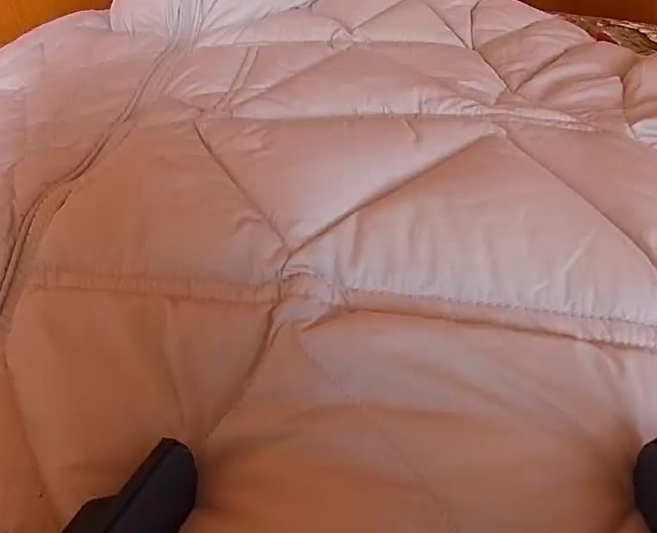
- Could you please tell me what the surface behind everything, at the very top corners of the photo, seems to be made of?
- Brownish-orange wood
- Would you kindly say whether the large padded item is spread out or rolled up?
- Spread out
- How far into the scene is point column 165, row 251, counting from the camera?
- 0.140 metres
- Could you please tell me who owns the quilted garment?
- I'm afraid the photo doesn't show who owns it.
